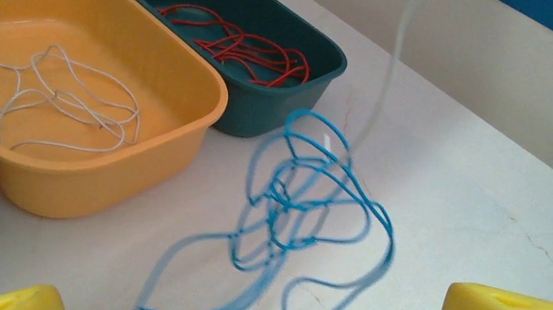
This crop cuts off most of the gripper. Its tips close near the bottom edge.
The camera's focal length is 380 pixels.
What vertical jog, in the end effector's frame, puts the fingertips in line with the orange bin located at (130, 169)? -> down by 28mm
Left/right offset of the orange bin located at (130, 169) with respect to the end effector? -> left by 71mm
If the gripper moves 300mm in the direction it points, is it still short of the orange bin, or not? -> no
